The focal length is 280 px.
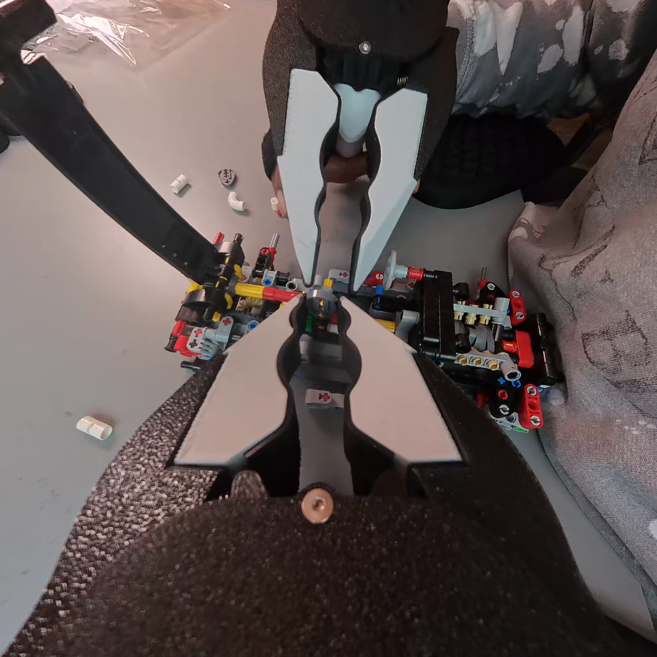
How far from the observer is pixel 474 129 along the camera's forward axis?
0.898ft

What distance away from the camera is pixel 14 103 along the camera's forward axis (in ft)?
0.25

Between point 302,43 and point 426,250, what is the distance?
0.15 m

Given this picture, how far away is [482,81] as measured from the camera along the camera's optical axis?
9.16 inches

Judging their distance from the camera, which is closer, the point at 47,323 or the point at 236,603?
the point at 236,603

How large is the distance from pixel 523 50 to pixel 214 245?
29.3 centimetres

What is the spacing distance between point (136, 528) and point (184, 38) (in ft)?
1.84

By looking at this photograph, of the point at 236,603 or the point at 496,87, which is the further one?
the point at 496,87

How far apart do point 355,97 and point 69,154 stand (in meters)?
0.14

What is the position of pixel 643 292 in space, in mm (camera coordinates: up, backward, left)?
(15, -115, -131)

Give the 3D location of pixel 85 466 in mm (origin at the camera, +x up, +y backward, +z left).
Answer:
(-76, -153, 135)

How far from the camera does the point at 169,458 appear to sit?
64 millimetres

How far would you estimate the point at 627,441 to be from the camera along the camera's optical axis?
121 mm

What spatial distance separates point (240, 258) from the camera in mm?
165

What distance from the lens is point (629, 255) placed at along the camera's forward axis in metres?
0.12

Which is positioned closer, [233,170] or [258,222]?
[258,222]

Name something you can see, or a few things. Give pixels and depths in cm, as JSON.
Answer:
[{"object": "lego model", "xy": [359, 320], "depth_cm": 11.5}, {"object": "grey bench", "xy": [89, 302], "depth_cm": 19.8}]

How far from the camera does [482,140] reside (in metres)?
0.27
